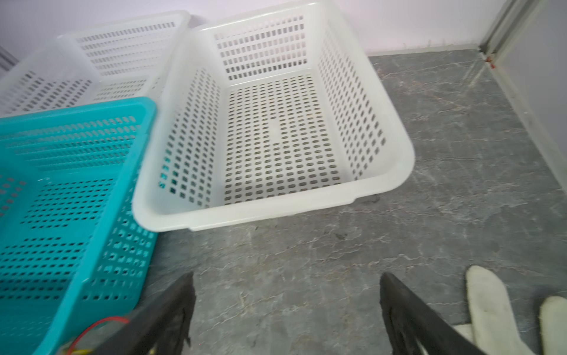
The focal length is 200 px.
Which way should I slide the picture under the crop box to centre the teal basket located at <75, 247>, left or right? right
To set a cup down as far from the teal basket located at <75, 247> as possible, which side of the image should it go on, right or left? right
